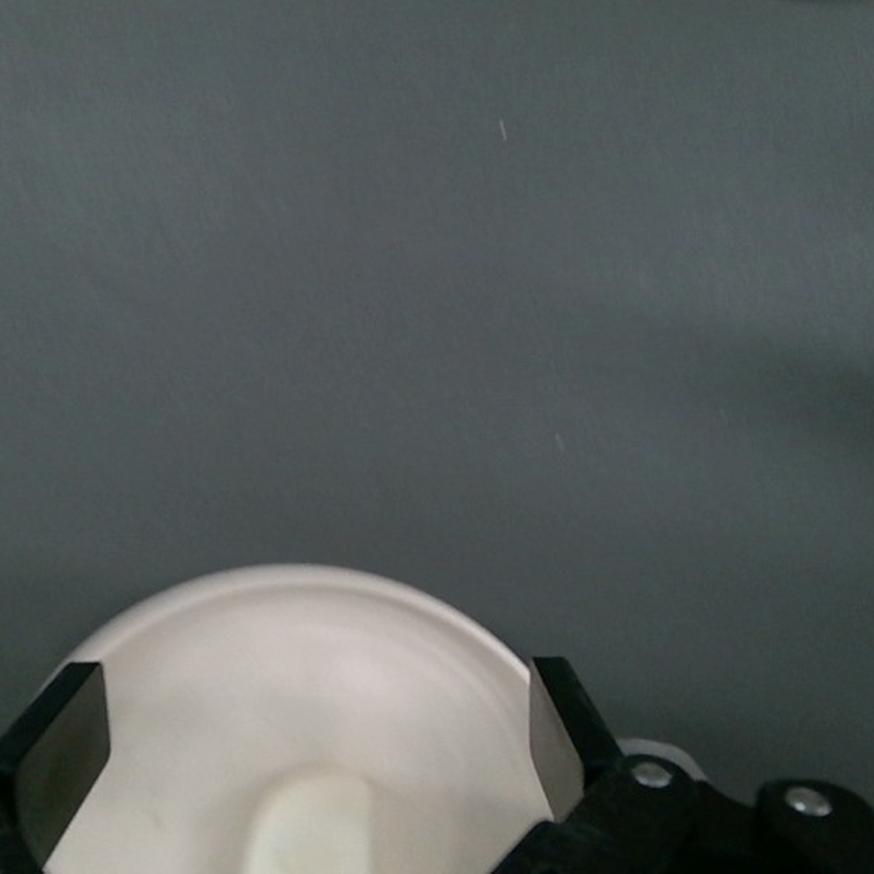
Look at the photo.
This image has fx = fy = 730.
1. Say whether the arm needs to shift left or right to align with the plate seen at (287, 650).
left
2. How far forward until the jaws are level with the plate seen at (287, 650) in cm? Digits only.
8.2
3. Along the approach direction, how far must the gripper still advance to reach the off-white bun seen at (324, 830) in cm? Digits only.
7.5
4. As the gripper's camera sees it, which way, up or down, to aim at the off-white bun seen at (324, 830)?
down
